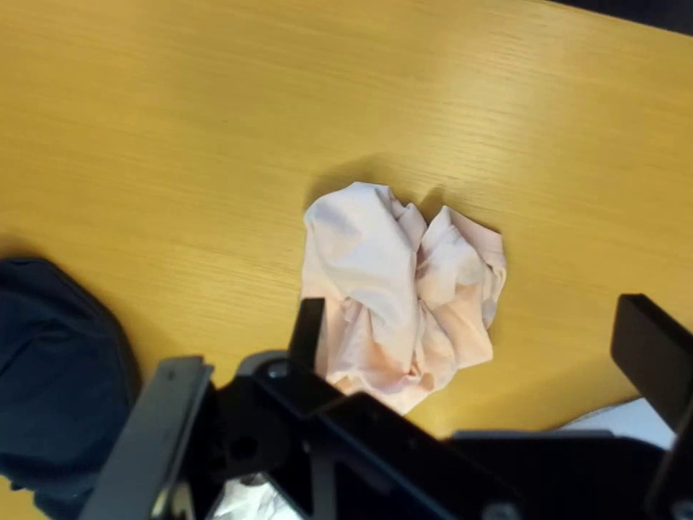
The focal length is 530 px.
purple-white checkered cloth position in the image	not found
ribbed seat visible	no
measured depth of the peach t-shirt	40.5 cm
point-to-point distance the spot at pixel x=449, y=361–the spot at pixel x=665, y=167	23.3 cm
